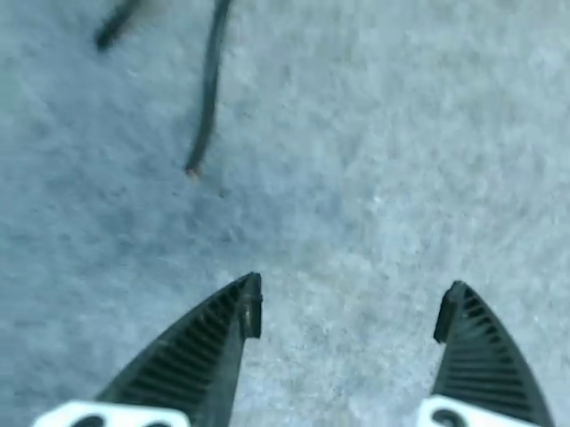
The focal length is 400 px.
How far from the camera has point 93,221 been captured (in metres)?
0.16

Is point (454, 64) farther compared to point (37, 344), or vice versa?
point (454, 64)

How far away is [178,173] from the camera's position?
16.8cm

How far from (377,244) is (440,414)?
0.11 meters

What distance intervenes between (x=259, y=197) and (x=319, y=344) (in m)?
0.07

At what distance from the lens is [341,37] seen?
0.18 metres

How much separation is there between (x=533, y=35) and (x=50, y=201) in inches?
9.15

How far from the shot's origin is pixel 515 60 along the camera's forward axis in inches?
7.62

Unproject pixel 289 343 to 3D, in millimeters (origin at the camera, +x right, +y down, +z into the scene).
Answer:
(-3, 54, 168)

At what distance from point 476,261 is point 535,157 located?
58 mm

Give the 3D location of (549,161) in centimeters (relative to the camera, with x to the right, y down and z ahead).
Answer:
(12.1, -2.5, 19.1)

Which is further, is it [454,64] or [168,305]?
[454,64]

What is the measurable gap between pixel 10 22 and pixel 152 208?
0.320 feet

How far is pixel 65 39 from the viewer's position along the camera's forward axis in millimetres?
167

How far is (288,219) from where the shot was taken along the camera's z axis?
17.1 cm

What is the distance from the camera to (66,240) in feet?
0.53

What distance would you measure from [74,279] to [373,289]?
0.402ft

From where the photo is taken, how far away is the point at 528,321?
0.18 m

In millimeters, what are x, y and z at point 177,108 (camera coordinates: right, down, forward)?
(-50, -45, 170)

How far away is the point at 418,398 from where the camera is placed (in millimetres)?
173

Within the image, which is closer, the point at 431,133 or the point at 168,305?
the point at 168,305
